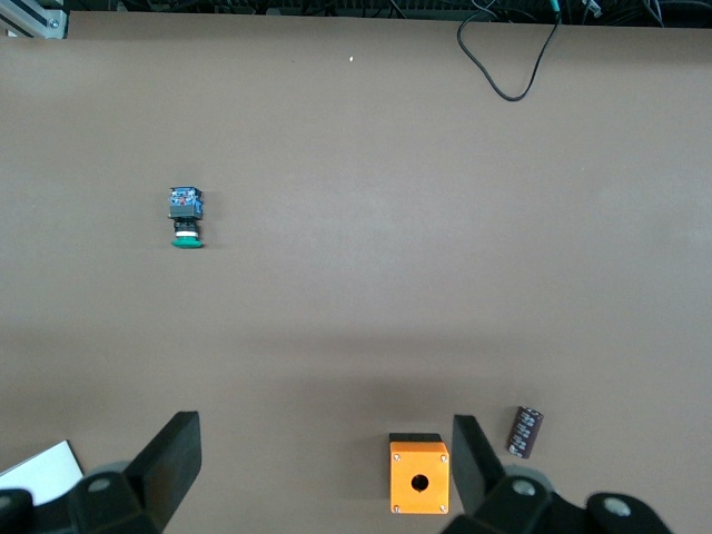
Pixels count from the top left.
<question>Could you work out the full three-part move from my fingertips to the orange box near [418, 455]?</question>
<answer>91 mm right; 223 mm down; 360 mm forward</answer>
